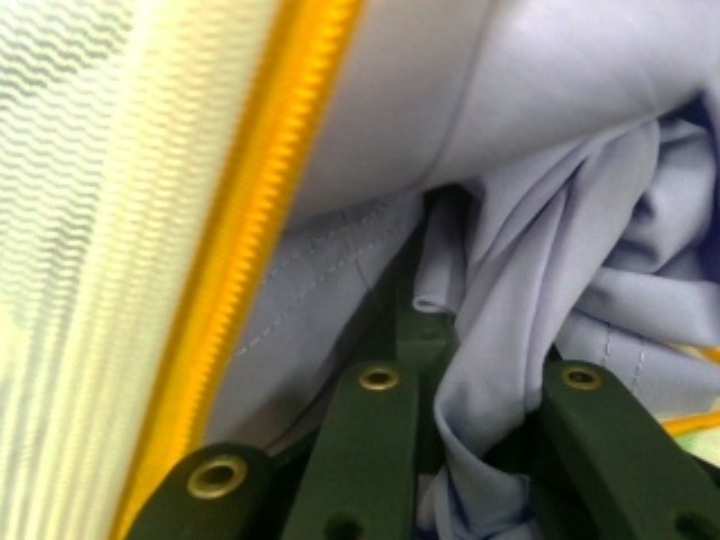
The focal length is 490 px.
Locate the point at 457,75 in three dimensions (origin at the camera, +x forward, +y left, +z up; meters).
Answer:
(0.061, -0.012, 0.025)

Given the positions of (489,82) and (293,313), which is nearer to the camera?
(489,82)

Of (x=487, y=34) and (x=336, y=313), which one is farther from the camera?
(x=336, y=313)

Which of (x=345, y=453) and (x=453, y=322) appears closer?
(x=345, y=453)

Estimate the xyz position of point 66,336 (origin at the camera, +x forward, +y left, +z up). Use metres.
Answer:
(0.069, 0.039, -0.009)

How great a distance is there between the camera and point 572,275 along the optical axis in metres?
0.073

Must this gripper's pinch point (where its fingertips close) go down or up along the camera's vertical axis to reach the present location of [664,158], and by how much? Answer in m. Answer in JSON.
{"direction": "up", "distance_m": 0.027}

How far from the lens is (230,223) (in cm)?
6.6

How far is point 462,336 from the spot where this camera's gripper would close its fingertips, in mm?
31

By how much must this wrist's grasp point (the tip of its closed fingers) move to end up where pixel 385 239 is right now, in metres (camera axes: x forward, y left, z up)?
(-0.019, 0.015, 0.013)

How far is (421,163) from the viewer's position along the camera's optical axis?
6.9 cm

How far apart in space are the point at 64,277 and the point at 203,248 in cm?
1.8

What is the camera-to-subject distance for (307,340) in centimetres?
9.3

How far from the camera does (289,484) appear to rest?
0.062m

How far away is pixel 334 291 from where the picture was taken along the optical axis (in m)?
0.092

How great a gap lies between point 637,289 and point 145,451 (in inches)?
3.42

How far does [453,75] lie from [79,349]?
0.062 m

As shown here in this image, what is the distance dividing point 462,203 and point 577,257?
24 mm

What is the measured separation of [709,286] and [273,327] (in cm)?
7.9

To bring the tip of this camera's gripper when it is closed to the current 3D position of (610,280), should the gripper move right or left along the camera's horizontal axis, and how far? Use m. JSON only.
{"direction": "right", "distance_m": 0.025}

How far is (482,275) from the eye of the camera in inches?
3.18

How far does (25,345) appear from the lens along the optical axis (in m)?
0.070

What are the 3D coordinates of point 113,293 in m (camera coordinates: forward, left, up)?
(0.067, 0.032, -0.003)

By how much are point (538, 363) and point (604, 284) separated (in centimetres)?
2.5

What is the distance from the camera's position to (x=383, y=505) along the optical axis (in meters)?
0.050
